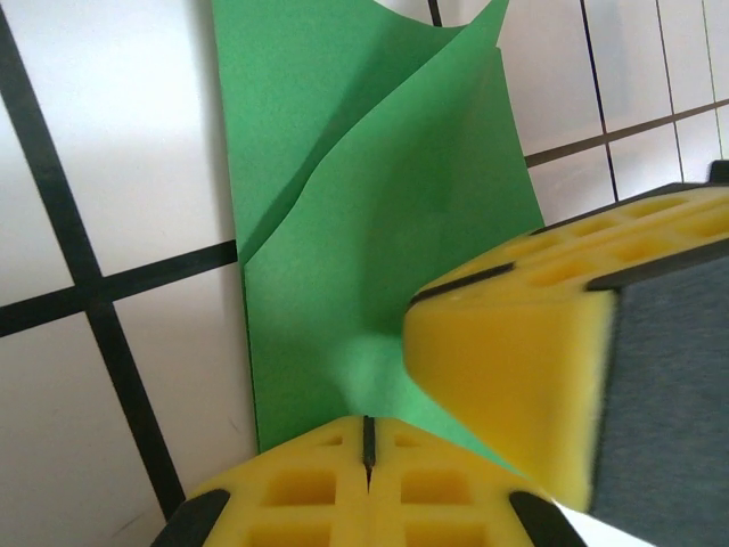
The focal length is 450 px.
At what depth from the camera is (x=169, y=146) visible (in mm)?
76

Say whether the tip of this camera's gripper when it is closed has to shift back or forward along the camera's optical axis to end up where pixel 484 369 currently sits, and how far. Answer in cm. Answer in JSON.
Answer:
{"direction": "back", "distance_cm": 1.9}

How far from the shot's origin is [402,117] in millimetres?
105

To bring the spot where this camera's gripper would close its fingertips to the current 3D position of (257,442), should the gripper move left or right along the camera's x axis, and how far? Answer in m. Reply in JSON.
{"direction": "left", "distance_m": 0.021}

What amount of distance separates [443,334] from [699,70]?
12.89 inches

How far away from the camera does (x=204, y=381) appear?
0.08m

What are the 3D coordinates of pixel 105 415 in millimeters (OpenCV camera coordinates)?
(-39, 21, 68)

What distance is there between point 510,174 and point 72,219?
11.3cm

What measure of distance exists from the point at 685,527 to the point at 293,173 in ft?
0.28

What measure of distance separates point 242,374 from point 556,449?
2.13 inches

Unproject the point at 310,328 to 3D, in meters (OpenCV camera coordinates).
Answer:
(-0.010, 0.010, 0.089)

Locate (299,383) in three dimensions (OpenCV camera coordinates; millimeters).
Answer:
(-12, 21, 88)

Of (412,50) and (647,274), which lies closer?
(647,274)

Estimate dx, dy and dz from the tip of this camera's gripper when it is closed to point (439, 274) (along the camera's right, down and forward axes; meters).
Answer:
(0.018, -0.035, 0.021)

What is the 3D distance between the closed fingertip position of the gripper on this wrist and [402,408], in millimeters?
15

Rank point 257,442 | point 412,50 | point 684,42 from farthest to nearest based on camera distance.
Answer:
point 684,42 → point 412,50 → point 257,442

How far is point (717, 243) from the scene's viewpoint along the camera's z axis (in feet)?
0.20

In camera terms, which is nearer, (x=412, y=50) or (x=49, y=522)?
(x=49, y=522)

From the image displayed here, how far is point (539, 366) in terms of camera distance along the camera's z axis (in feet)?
0.22

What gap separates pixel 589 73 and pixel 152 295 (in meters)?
0.19

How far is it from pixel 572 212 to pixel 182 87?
0.14 metres

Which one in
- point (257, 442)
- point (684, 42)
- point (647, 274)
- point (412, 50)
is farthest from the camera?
point (684, 42)

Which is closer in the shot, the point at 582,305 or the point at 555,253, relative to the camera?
the point at 582,305

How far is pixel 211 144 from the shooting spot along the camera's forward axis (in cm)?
8.1

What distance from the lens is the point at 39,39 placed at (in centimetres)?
6.5

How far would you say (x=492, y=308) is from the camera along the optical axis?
0.07 meters

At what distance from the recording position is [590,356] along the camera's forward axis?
62 mm
